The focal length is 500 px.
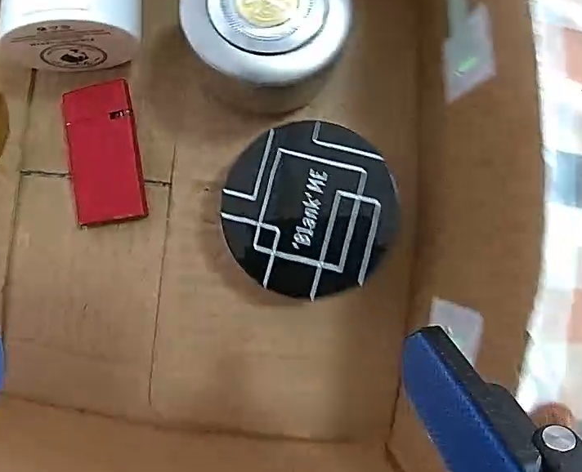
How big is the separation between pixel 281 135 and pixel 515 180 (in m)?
0.097

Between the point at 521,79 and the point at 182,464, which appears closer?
the point at 521,79

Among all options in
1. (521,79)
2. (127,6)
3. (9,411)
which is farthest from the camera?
(9,411)

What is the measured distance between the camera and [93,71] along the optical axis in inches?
8.95

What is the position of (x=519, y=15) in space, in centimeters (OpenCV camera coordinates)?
(7.7, -6.8, 14.1)

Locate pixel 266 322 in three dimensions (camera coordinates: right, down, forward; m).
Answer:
(-0.011, 0.040, 0.232)

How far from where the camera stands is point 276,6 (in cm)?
17.5

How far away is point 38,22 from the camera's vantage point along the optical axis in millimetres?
166

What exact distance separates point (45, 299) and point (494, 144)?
21.1cm

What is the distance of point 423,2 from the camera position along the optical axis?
0.228 meters

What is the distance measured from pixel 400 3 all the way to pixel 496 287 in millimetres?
156

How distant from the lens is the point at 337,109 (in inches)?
9.20

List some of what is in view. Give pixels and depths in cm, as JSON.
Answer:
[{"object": "black round tin", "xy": [308, 209], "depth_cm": 20.4}, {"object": "white round jar", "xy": [69, 2], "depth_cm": 16.7}, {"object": "silver push light", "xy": [265, 11], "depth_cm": 17.4}, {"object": "red lighter", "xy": [104, 153], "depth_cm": 22.2}, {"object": "open cardboard box", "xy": [476, 91], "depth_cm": 17.8}]

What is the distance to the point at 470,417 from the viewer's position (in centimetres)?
8.6

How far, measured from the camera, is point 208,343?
230 mm

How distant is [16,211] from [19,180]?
0.016m

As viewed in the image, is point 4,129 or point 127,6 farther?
point 4,129

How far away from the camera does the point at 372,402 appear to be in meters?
0.235
